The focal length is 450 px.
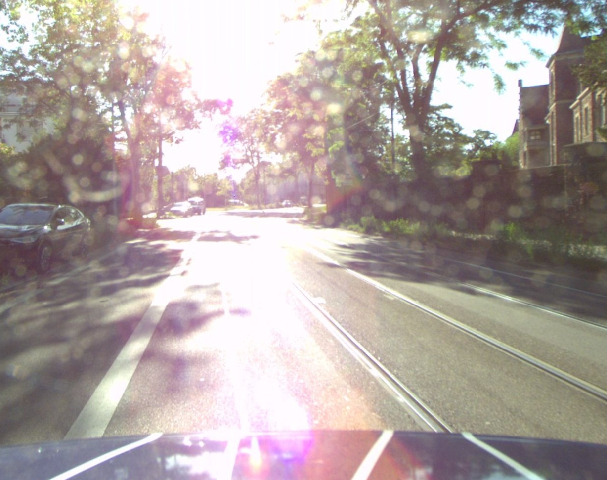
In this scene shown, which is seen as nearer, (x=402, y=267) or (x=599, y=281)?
(x=599, y=281)

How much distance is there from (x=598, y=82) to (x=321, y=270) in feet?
42.1

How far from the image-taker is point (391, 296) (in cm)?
805

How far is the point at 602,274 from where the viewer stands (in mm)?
9406

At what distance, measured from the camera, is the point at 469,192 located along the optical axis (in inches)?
771

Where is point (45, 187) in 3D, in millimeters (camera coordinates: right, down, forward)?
(-15419, -3097, 24484)

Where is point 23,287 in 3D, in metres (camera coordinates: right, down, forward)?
(-5.86, 1.00, 8.67)

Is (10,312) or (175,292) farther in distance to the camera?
(175,292)

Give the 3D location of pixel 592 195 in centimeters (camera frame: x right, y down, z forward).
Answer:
(776, -130, 1375)

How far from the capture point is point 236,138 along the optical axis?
228 feet

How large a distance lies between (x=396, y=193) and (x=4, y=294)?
71.6ft

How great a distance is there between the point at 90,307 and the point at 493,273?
333 inches

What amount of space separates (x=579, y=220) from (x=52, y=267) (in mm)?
14758

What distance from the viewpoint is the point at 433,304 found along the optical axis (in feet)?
24.5

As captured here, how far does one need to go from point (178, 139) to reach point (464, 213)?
1065 inches

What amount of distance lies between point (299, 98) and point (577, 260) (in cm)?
1829

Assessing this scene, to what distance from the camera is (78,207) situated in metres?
25.2

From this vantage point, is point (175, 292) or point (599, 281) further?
point (599, 281)

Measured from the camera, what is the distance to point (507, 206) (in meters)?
17.2

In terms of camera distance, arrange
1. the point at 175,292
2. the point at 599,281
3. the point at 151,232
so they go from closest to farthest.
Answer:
the point at 175,292 → the point at 599,281 → the point at 151,232

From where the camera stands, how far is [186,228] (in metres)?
26.1

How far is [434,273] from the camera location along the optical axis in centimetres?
1074

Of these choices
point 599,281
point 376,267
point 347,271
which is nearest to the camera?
point 599,281
